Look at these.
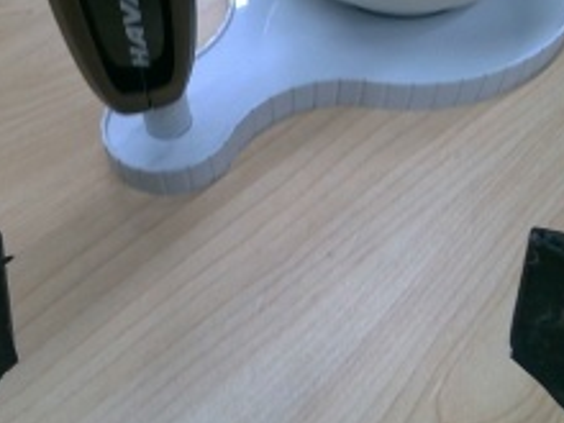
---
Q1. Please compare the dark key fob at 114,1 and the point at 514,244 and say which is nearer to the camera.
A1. dark key fob at 114,1

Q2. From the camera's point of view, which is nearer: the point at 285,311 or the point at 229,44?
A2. point at 285,311

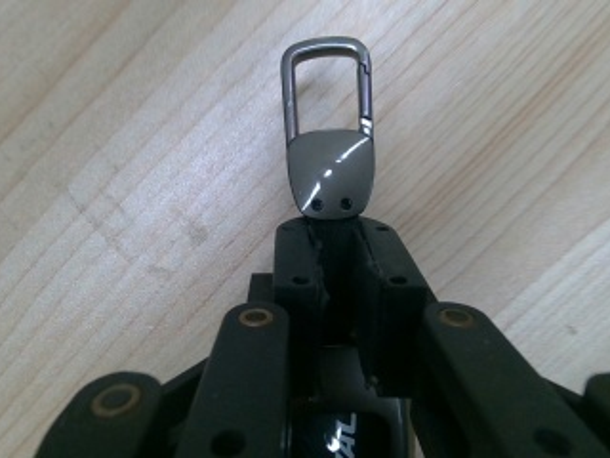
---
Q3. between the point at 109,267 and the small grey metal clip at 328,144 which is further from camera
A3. point at 109,267

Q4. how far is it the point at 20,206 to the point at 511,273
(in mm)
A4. 149

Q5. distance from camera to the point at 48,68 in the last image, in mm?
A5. 116

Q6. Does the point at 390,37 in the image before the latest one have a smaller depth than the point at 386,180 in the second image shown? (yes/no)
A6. No.

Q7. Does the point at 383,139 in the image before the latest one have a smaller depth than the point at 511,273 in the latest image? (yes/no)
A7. No.

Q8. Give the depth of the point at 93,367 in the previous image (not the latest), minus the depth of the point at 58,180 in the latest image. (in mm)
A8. 67

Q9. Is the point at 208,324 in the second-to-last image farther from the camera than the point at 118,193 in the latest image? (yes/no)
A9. Yes.

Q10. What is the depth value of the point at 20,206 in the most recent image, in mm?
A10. 121

